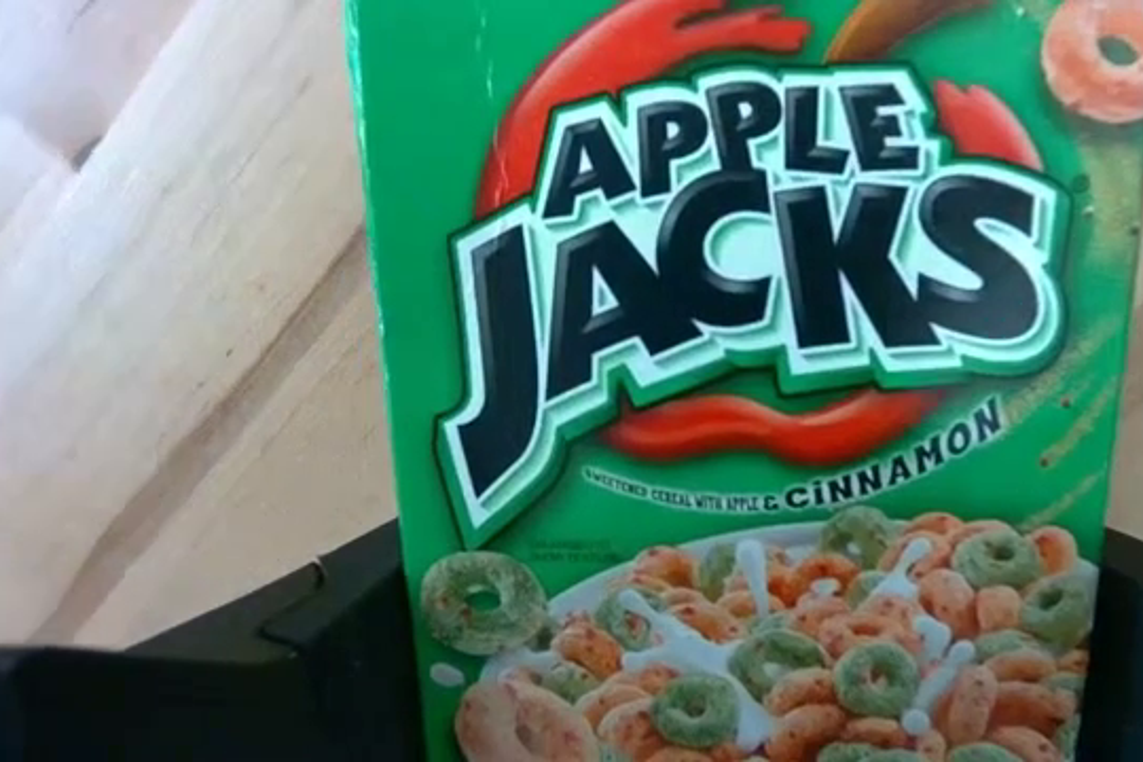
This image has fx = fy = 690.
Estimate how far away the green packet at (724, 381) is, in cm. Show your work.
Physical span ≈ 7.1 cm
Edges: (388, 381), (1120, 381)
Span in pixels = 1120 - 388 = 732 px
Distance = focal length * physical span / span in pixels = 690 * 7.1 / 732 = 6.7 cm
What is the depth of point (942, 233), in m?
0.062
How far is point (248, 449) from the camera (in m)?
0.115
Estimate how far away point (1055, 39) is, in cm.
5.9
